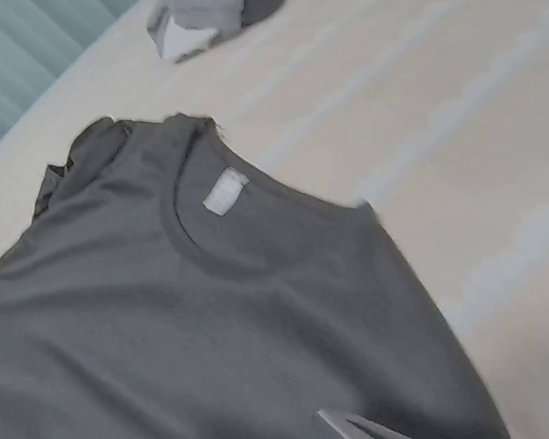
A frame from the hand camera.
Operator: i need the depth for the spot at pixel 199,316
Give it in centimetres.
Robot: The spot at pixel 199,316 sits about 18.3 centimetres away.
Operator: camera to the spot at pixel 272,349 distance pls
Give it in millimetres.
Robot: Close to 155 millimetres.
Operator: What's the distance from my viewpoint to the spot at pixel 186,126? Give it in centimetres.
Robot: About 29.4 centimetres.
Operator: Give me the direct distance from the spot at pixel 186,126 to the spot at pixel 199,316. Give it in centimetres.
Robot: Just about 17.6 centimetres.
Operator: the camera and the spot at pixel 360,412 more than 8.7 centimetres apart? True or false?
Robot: True.
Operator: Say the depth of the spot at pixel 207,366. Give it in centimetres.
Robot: Its depth is about 16.2 centimetres.
